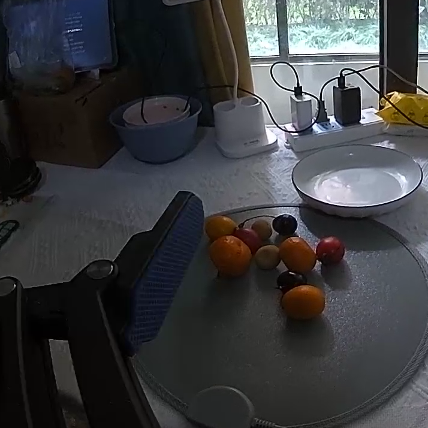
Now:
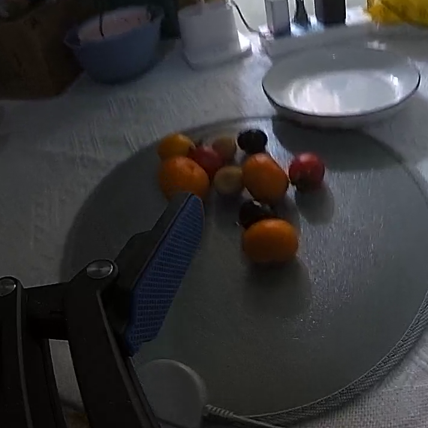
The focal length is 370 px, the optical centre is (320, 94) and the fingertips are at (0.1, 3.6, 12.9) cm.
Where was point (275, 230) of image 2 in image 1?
[307, 293]
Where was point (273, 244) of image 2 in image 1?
[305, 304]
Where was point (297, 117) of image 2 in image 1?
[321, 206]
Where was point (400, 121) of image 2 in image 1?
[404, 212]
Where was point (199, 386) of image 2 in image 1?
[249, 405]
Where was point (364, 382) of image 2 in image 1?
[373, 402]
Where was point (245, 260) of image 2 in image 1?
[282, 315]
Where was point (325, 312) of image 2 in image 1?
[344, 353]
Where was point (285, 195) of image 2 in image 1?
[313, 268]
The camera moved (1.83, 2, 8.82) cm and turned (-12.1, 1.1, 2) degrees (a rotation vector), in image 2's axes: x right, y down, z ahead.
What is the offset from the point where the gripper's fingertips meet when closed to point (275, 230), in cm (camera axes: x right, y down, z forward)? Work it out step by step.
In image 1: (307, 293)
Lens distortion: too large to triangulate
Depth by eye: about 22.9 cm
Right of the camera: about -2.9 cm
Down from the camera: about 8.9 cm
Offset = (right, down, depth) - fingertips = (-2.9, 8.9, 22.9) - (0.1, 3.6, 12.9) = (-3.0, 5.3, 10.0) cm
Would closing now pinch that exact spot? no
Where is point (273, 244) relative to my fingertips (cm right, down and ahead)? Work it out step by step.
In image 1: (305, 304)
Lens distortion: too large to triangulate
Depth by eye: about 22.5 cm
Right of the camera: about -3.1 cm
Down from the camera: about 9.7 cm
Offset = (right, down, depth) - fingertips = (-3.1, 9.7, 22.5) - (0.1, 3.6, 12.9) = (-3.2, 6.1, 9.6) cm
Would closing now pinch that exact spot? no
